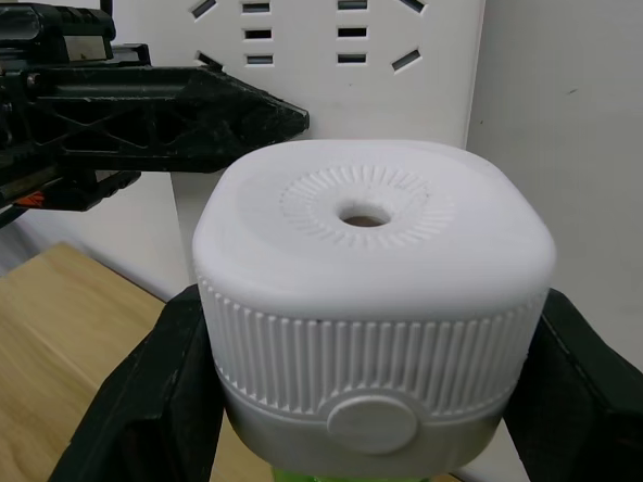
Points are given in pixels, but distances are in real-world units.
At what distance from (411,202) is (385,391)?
0.104 feet

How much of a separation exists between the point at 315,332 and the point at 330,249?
0.012 m

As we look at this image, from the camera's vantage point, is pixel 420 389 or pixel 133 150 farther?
pixel 133 150

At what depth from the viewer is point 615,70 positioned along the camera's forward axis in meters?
0.118

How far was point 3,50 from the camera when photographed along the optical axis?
0.107 metres

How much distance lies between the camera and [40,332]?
432 millimetres

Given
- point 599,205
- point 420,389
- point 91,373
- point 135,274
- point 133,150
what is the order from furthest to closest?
point 135,274 → point 91,373 → point 599,205 → point 133,150 → point 420,389

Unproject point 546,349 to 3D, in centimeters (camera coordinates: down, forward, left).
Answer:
(1.8, 6.9, -3.7)

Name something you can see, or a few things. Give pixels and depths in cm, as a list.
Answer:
- mosquito repellent heater (370, 306): 5.6 cm

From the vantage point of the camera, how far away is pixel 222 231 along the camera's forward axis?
0.064m

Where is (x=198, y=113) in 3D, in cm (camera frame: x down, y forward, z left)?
(-3.3, 11.1, 3.2)

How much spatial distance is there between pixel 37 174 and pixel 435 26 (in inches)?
4.53

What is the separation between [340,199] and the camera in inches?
2.99

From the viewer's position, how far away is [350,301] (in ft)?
0.184

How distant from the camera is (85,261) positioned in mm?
517

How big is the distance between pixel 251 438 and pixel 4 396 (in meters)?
0.423

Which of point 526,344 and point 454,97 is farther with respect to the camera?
point 454,97

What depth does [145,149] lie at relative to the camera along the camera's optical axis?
0.379 ft
